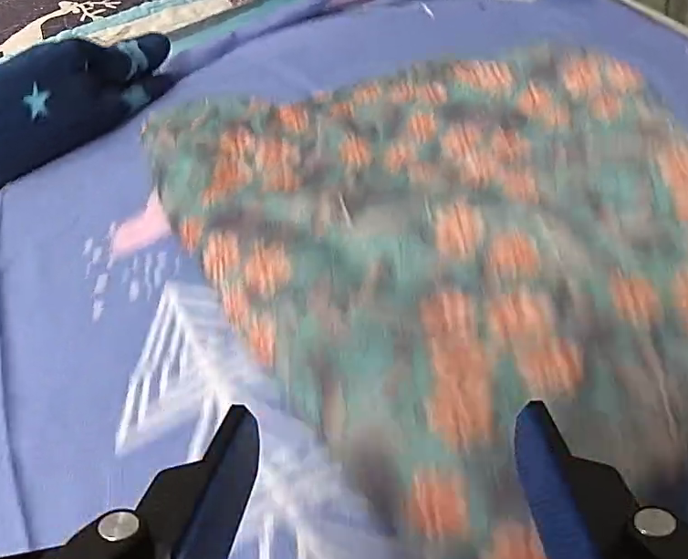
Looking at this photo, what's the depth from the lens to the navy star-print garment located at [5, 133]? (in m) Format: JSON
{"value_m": 0.379}
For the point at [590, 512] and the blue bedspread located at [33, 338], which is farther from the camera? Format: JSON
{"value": "blue bedspread located at [33, 338]"}
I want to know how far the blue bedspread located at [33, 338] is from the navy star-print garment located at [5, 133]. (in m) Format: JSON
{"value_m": 0.235}
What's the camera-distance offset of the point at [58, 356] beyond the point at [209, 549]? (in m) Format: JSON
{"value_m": 0.146}
